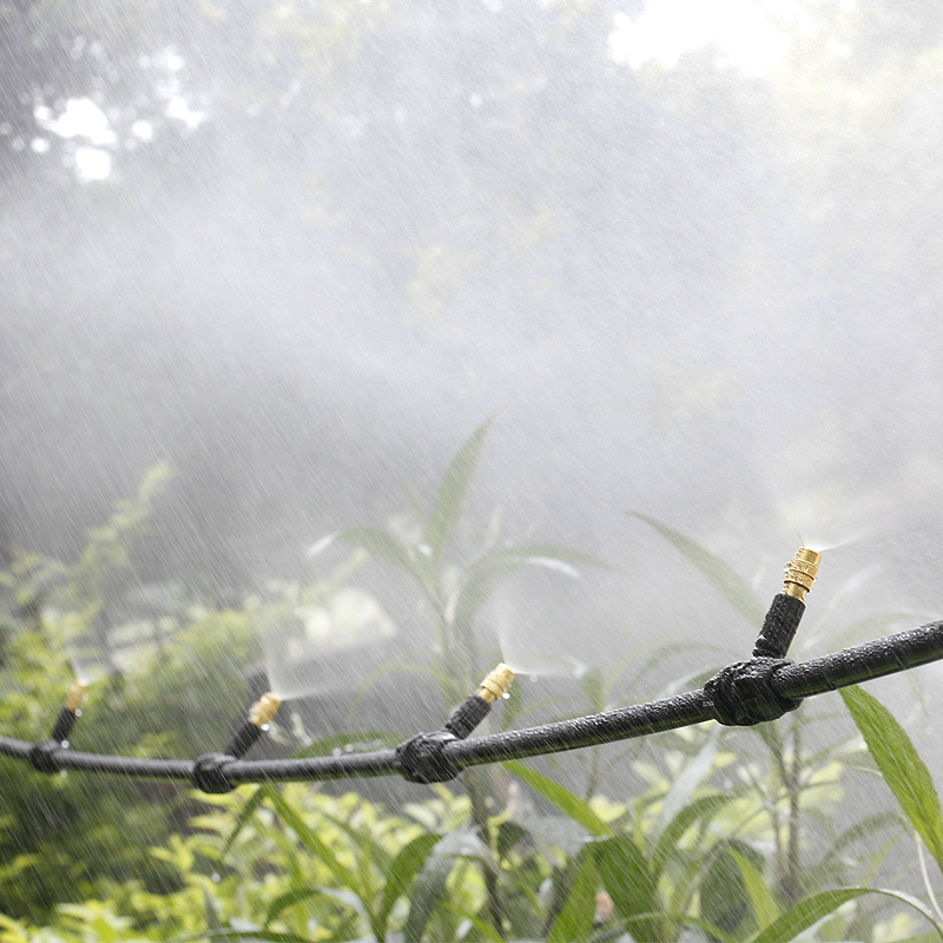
Q1. So how far away from us is pixel (449, 653) in this picture (mm)?
A1. 779

Q2. The green plant at (459, 604) — depth (mm)?
A2. 758

Q3. Estimate, in the real 3D scene, the distance from the black plastic fitting at (747, 693) to the plant stem at (793, 824). (Unit: mm)
A3. 255

Q4. Is distance camera to the plant stem at (793, 824) smaller than 1500 millimeters?
A4. Yes

Q5. Checking: how far is the green leaf at (454, 493) from the black nozzle connector at (434, 745) (mm)?
A5. 238

Q6. From where this photo was taken, how far away is the green leaf at (454, 493) (mm)?
A6. 765

